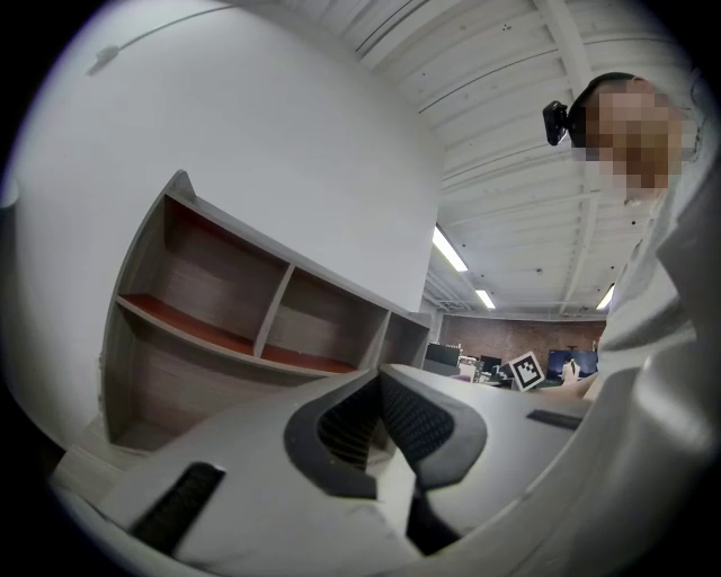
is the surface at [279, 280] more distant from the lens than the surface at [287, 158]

No

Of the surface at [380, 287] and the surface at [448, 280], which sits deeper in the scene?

The surface at [448, 280]

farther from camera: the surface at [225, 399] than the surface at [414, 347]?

No

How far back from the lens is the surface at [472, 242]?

96.5 inches

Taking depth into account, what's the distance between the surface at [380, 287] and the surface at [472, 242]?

99.8 inches

